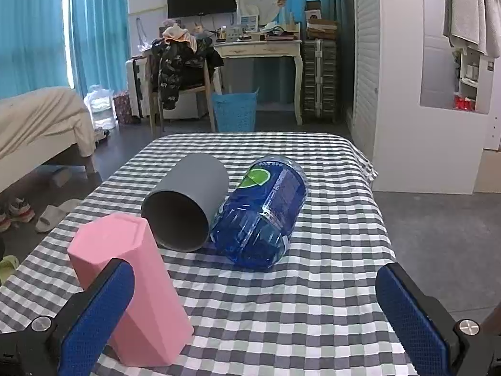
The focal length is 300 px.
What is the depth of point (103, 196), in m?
0.39
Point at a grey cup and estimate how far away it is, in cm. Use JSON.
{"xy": [180, 209], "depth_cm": 32.3}
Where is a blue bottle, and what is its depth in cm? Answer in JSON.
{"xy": [252, 231], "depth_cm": 23.9}
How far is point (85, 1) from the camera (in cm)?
276.3
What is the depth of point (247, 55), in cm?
230.9
